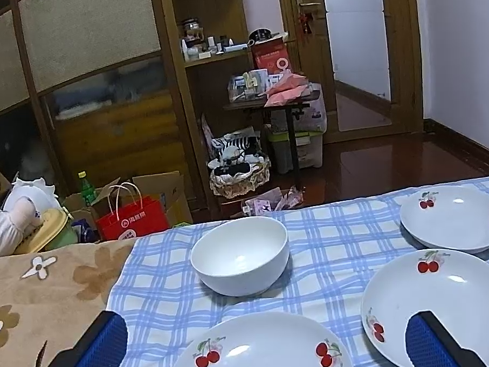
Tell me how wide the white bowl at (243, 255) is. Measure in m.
0.134 m
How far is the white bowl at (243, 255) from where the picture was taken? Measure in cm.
49.1 cm
